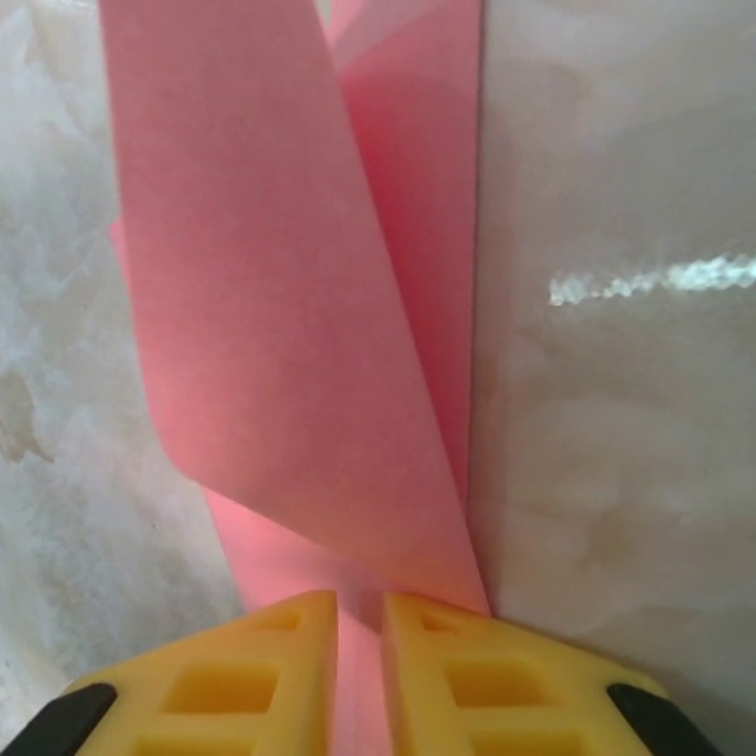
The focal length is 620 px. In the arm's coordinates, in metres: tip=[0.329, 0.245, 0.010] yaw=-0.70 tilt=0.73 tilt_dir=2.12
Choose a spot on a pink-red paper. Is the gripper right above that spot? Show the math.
Pink-red paper: at (306, 385)
Where the gripper would land: (365, 618)
Gap right in the image ~ -0.001 m
Gap up in the image ~ 0.038 m
Image right, in the arm's axes = (cos(yaw), sin(yaw)) = (cos(-0.70), sin(-0.70)) = (0.765, -0.644)
Image up, in the arm's axes = (-sin(yaw), cos(yaw)) = (0.644, 0.765)
Move = gap right * image right + gap up * image up = -0.001 * (0.765, -0.644) + 0.038 * (0.644, 0.765) = (0.024, 0.030) m
Goal = tip + move = (0.329, 0.245) + (0.024, 0.030) = (0.353, 0.275) m
Length of the move = sqrt(0.024**2 + 0.030**2) = 0.038 m
Lined up (within 0.02 m)? 0.038 >= 0.02, so no
